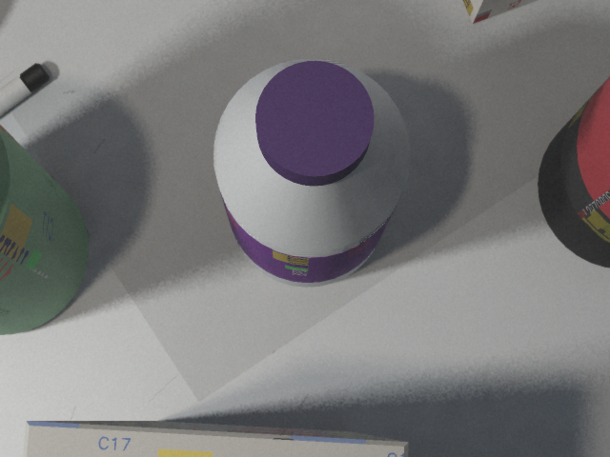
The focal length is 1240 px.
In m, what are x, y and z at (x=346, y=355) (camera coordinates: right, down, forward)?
(0.015, 0.045, 0.441)

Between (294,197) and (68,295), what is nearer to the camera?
(294,197)

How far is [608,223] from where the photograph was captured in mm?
390

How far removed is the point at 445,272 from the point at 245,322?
74 millimetres

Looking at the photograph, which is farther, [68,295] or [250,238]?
[68,295]

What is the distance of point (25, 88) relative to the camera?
447mm

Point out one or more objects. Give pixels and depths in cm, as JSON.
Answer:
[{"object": "bottle", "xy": [310, 169], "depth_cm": 31.1}]

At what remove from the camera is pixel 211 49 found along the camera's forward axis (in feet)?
1.501

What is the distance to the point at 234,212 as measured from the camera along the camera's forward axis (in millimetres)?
351

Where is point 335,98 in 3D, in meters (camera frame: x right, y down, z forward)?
(0.008, -0.033, 0.314)

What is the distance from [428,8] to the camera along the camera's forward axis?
1.513 ft

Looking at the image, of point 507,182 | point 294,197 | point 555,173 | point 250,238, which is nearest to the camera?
point 294,197

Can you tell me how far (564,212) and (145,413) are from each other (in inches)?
6.36

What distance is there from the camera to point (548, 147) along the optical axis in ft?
1.477

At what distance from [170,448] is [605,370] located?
258 mm

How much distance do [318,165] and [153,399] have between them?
0.521ft

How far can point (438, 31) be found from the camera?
0.460 m

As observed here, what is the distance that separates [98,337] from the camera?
0.441m
